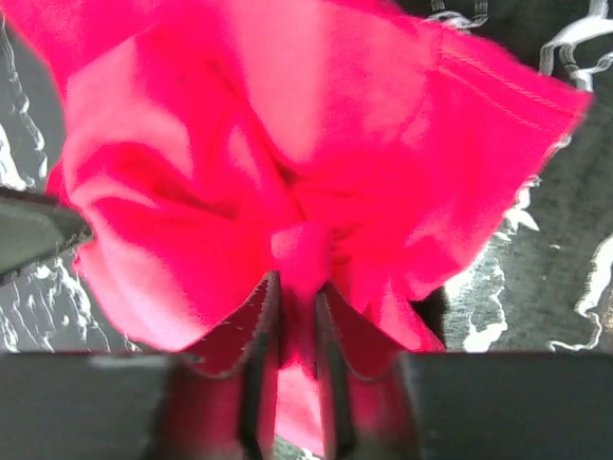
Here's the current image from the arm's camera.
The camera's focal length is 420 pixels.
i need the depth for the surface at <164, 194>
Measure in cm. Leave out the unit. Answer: 15.8
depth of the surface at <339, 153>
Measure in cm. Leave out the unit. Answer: 16.1
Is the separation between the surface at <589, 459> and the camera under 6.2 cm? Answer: yes
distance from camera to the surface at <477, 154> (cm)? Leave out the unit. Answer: 14.5
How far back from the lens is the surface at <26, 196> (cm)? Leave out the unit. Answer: 16.5
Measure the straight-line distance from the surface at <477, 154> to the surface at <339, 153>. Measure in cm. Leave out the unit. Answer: 5.0
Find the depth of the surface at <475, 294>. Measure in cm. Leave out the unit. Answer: 19.8
